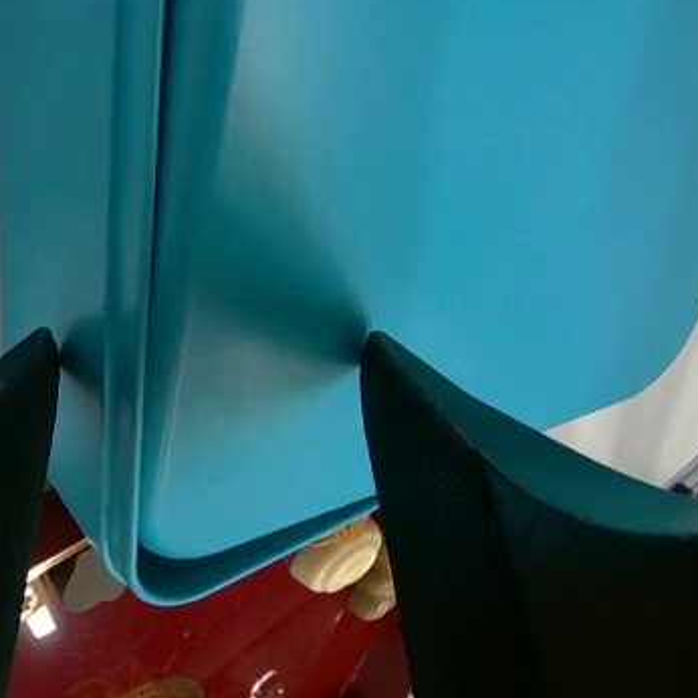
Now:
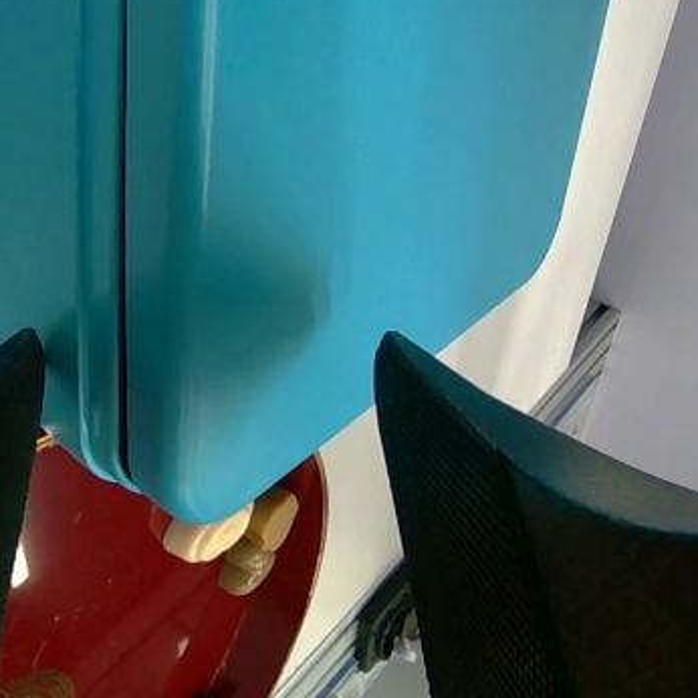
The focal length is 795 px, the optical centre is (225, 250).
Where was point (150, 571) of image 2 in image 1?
[276, 597]
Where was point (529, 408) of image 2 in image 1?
out of view
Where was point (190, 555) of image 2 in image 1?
[316, 585]
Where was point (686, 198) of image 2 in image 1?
out of view
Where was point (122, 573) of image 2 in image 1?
[249, 598]
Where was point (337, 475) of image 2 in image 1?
hidden
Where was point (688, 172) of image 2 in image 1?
out of view
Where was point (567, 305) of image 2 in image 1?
out of view
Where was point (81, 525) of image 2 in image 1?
hidden
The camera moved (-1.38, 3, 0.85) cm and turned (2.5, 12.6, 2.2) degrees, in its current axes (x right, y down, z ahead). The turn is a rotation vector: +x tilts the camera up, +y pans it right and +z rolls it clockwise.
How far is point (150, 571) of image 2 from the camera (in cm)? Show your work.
Same point in image 1: (276, 597)
Lens distortion: small
Without the rotation = (276, 597) rotated by (-2.5, -12.6, -2.2) degrees = (114, 643)
Shift in y = 643 - 571 = 72 px
Pixels from centre = 643 - 250 = 393 px
Depth = (focal length · move down - pixels from centre · move ahead) / shift = (795 · 3 - 393 · 0.85) / 72 = (2385 - 334.05) / 72 = 2050.95 / 72 = 28.5 cm
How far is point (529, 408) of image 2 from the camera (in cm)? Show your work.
Same point in image 1: out of view, so can't triangulate
Depth by eye ≈ 64.0 cm
